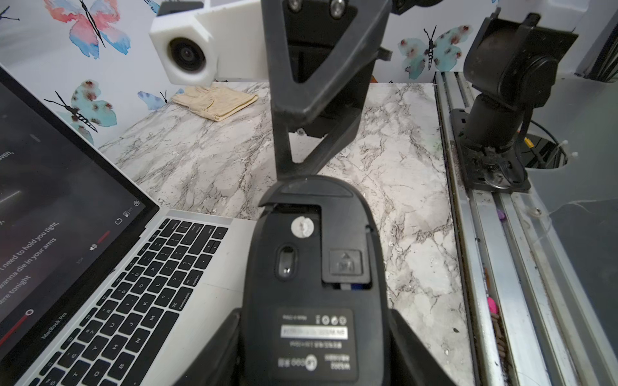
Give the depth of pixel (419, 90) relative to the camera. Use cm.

52 cm

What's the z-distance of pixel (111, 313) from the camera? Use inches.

9 in

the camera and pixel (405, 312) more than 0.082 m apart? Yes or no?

yes

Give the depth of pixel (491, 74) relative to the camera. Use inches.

10 in

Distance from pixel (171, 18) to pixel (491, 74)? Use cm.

31 cm

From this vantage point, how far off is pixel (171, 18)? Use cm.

11 cm

